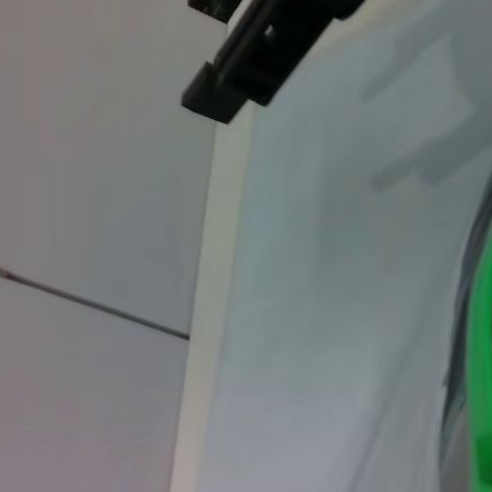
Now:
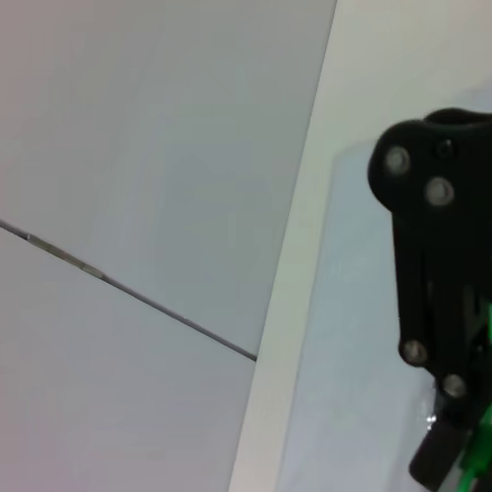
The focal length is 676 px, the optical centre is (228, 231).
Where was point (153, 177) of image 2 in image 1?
[52, 163]
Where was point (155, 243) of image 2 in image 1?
[63, 232]
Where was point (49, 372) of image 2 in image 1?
out of view
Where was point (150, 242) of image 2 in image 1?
[58, 231]
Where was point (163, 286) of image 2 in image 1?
[77, 276]
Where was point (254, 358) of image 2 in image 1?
[187, 337]
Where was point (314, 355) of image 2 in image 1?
[243, 325]
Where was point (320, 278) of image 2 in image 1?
[242, 246]
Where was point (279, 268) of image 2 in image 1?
[203, 241]
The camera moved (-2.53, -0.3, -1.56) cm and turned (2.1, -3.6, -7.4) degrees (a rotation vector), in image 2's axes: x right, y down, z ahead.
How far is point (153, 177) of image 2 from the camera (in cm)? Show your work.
In image 1: (52, 163)
Lens distortion: small
With the camera's turn undone = (52, 163) rotated by (-2.1, 3.6, 7.4) degrees = (106, 170)
Disparity in x = 106 − 153 = -47 px
Pixels from centre = 106 − 228 = -122 px
Depth = (focal length × move right − pixels from centre × move ahead) / disparity = (676 × (-2.53) − (-122) × (-1.56)) / (-47) = (-1710.28 − 190.32) / (-47) = -1900.6 / (-47) = 40.4 cm
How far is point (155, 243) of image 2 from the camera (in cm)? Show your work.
In image 1: (63, 232)
Lens distortion: small
With the camera's turn undone = (63, 232) rotated by (-2.1, 3.6, 7.4) degrees = (107, 238)
Disparity in x = 107 − 155 = -48 px
Pixels from centre = 107 − 228 = -121 px
Depth = (focal length × move right − pixels from centre × move ahead) / disparity = (676 × (-2.53) − (-121) × (-1.56)) / (-48) = (-1710.28 − 188.76) / (-48) = -1899.04 / (-48) = 39.6 cm
